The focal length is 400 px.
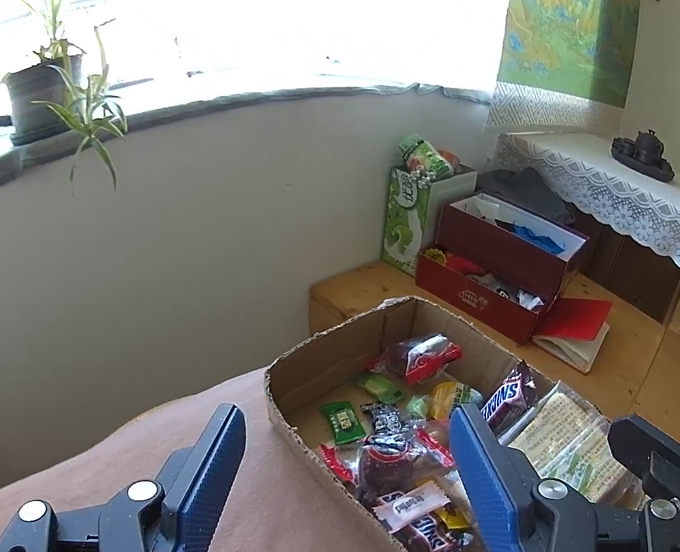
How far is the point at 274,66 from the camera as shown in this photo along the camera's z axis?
1.373m

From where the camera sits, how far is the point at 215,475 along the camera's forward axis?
88 mm

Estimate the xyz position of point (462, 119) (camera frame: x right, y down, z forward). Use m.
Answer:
(0.318, -0.416, 0.969)

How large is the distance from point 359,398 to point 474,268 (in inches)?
23.77

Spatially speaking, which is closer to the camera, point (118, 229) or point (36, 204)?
point (36, 204)

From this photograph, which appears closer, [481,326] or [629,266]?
[481,326]

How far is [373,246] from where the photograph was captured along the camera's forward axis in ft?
3.246

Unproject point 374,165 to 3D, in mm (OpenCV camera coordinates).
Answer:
(76, -245, 867)

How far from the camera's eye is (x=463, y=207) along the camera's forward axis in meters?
0.884

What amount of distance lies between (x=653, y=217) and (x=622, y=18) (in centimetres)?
129.3

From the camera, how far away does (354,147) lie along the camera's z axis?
80.7cm

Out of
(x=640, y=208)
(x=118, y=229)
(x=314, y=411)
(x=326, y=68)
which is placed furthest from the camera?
(x=326, y=68)

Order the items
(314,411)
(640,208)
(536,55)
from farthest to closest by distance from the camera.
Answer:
(536,55) > (640,208) > (314,411)

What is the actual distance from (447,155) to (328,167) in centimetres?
31.6

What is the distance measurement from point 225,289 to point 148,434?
487 millimetres

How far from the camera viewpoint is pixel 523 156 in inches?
42.29

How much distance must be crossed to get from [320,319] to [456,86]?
2.180ft

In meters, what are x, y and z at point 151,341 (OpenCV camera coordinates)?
(-0.358, 0.120, 0.693)

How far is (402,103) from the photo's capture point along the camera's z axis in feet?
2.718

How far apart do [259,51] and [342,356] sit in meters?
1.356

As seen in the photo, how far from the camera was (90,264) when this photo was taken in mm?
558

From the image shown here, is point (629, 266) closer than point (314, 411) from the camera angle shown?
No

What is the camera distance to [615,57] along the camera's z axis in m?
1.359
